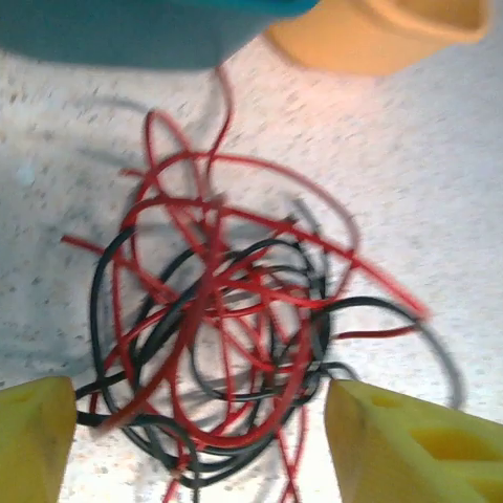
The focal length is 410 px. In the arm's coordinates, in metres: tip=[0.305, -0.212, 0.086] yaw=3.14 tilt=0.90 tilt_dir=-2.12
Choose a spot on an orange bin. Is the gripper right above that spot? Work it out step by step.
Orange bin: pixel (367, 37)
Going straight down, the gripper lands at: (109, 386)
Offset right in the picture ≈ 0.119 m
Offset up in the picture ≈ 0.174 m
Picture right, in the arm's axes = (cos(yaw), sin(yaw)) = (cos(3.14), sin(3.14)) = (-1.000, 0.002)
Picture up, in the arm's axes = (-sin(yaw), cos(yaw)) = (-0.002, -1.000)
Move = offset right · picture right + offset up · picture up = 0.119 · (-1.000, 0.002) + 0.174 · (-0.002, -1.000) = (-0.119, -0.174) m
Target = tip + move = (0.305, -0.212) + (-0.119, -0.174) = (0.186, -0.386) m
Length of the move = √((-0.119)² + (-0.174)²) = 0.211 m
Lined up (within 0.02 m)? 0.211 ≥ 0.02, so no
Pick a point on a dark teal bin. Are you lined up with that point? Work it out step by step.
Dark teal bin: pixel (136, 34)
Going straight down, the gripper lands at: (109, 386)
Offset right in the picture ≈ -0.006 m, after correcting for the viewing angle (in raw pixels, the point is right of the landing spot)
Offset up in the picture ≈ 0.124 m
Picture right, in the arm's axes = (cos(yaw), sin(yaw)) = (cos(3.14), sin(3.14)) = (-1.000, 0.002)
Picture up, in the arm's axes = (-sin(yaw), cos(yaw)) = (-0.002, -1.000)
Move = offset right · picture right + offset up · picture up = -0.006 · (-1.000, 0.002) + 0.124 · (-0.002, -1.000) = (0.006, -0.124) m
Target = tip + move = (0.305, -0.212) + (0.006, -0.124) = (0.311, -0.336) m
Length of the move = √(0.006² + (-0.124)²) = 0.124 m
Lined up (within 0.02 m)? 0.124 ≥ 0.02, so no
